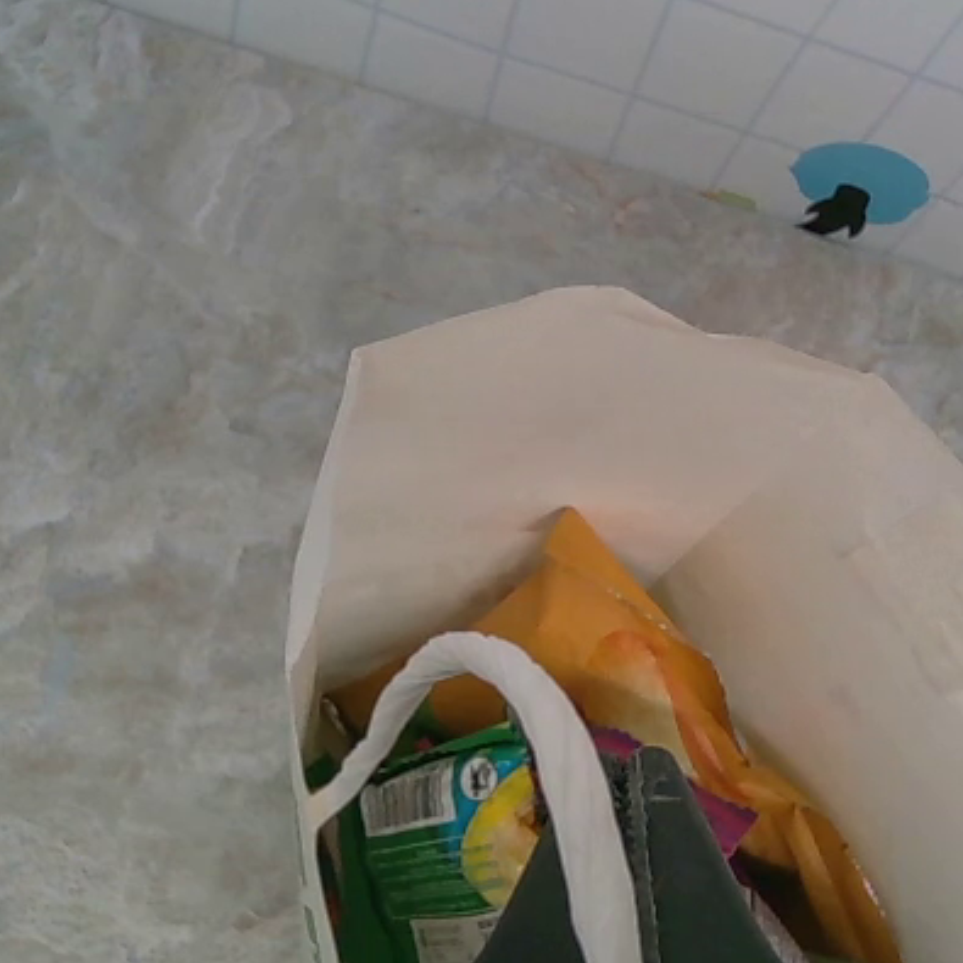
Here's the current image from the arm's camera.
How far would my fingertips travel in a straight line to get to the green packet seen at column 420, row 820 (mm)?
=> Looks like 189 mm.
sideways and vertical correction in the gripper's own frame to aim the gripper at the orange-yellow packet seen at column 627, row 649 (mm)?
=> Move the gripper 3 mm to the right and 101 mm down.
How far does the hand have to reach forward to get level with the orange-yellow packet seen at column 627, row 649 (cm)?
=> About 15.3 cm along the axis.
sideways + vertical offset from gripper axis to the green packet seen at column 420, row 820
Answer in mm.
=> To line the gripper up with the green packet seen at column 420, row 820 in its own frame, it should move 55 mm to the left and 135 mm down.
